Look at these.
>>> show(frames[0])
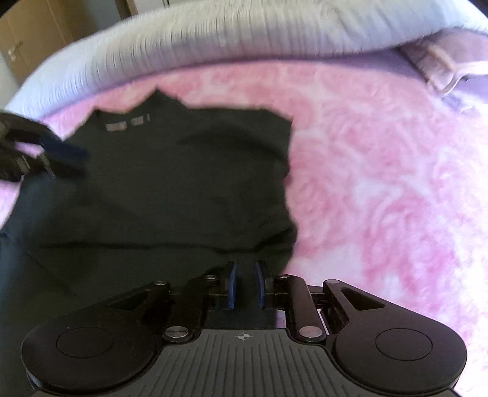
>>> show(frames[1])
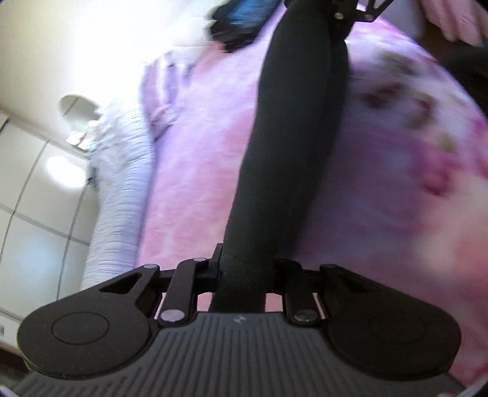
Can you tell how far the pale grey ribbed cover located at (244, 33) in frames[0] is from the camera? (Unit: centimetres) 30.2 centimeters
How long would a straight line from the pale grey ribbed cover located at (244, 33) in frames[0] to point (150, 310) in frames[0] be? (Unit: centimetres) 41.5 centimeters
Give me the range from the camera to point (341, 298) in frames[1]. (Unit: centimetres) 6.5 centimeters
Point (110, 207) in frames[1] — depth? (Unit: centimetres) 77.5 centimeters
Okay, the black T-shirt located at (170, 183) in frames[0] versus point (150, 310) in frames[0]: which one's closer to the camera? point (150, 310) in frames[0]
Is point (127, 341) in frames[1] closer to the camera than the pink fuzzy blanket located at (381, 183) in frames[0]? yes
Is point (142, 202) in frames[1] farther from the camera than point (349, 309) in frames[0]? yes
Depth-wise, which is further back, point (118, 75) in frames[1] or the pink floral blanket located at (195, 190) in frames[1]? point (118, 75) in frames[1]
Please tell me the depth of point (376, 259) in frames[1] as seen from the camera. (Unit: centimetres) 18.3 centimeters
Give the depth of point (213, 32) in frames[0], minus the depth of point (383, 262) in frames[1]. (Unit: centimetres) 12.8 centimeters
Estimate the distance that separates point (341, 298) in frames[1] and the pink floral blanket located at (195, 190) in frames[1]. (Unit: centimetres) 48.6 centimeters
